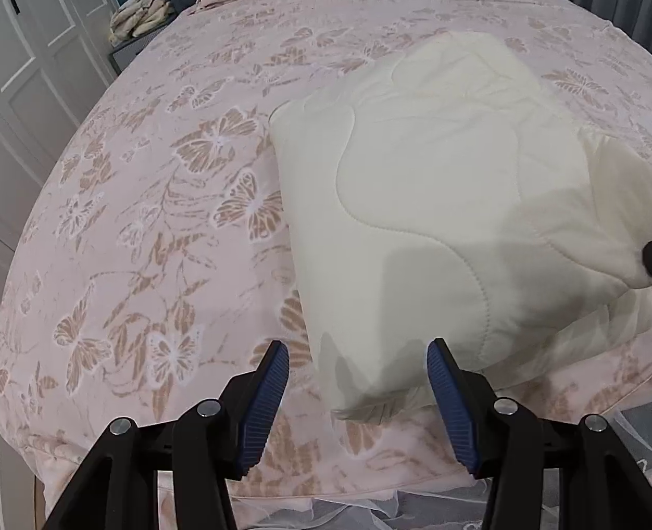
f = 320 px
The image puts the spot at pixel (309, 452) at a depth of 21 cm.
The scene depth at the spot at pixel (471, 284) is 12 cm.
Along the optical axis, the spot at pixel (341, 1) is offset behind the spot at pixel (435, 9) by 10 cm.
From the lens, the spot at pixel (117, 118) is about 56 cm away.
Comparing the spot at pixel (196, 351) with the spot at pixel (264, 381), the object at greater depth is the spot at pixel (196, 351).
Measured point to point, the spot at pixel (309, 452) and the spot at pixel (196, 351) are 13 cm apart.
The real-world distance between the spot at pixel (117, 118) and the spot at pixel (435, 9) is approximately 80 cm.
